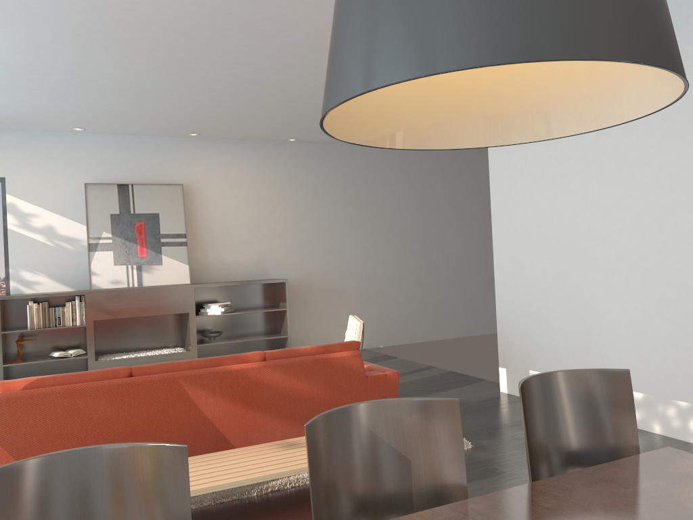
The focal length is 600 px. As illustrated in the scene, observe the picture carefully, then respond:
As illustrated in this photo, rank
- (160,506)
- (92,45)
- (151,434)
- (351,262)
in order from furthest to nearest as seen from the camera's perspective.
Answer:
(351,262), (92,45), (151,434), (160,506)

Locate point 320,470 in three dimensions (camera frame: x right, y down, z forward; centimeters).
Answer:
(-7, 56, 157)

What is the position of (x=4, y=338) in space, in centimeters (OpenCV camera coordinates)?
(-392, 96, 687)

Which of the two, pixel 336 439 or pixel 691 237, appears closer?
pixel 336 439

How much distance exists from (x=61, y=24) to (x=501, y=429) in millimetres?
4428

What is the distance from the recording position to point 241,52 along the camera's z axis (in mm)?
4997

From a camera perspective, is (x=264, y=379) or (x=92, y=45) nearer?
(x=264, y=379)

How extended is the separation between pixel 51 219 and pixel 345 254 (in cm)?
404

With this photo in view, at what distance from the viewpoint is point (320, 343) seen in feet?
29.3

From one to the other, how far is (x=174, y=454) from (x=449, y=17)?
3.74ft

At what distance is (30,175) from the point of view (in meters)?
7.35

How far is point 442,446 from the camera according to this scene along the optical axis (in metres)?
1.73

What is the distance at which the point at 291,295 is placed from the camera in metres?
8.75

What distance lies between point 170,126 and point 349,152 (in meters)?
2.83

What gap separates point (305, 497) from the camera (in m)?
3.52

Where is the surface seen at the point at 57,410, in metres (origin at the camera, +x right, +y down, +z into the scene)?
(-1.48, 0.80, 3.07)

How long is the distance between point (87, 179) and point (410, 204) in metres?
4.77

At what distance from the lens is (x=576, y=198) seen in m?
4.99

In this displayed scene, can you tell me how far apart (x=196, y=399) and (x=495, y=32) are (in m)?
3.04

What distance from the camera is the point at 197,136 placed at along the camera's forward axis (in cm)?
812

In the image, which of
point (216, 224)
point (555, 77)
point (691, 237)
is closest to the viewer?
point (555, 77)

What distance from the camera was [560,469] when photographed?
1.97m

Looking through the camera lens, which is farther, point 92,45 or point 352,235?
point 352,235
